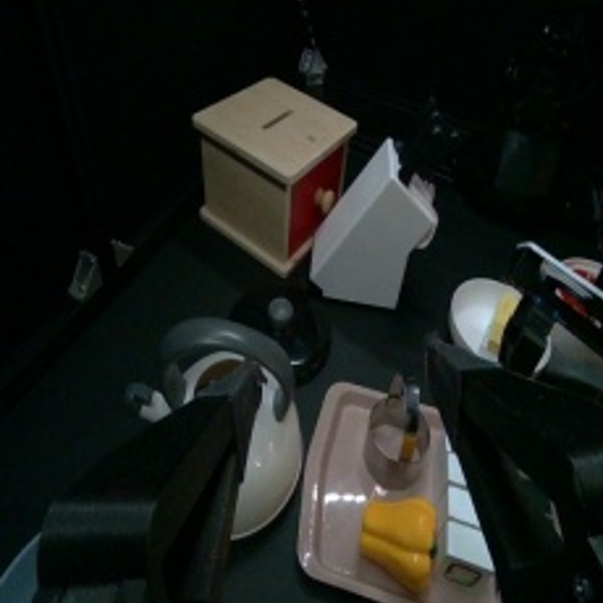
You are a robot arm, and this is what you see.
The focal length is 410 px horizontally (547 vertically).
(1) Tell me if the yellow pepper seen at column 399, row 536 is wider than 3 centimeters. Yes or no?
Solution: yes
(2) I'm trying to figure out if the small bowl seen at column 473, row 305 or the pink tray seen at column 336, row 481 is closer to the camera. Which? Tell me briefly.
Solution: Going with the pink tray.
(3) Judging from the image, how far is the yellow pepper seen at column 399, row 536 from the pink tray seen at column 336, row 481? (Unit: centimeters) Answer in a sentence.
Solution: That's roughly 7.3 centimeters.
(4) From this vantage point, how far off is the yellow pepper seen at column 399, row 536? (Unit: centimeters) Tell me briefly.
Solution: Somewhere near 28.9 centimeters.
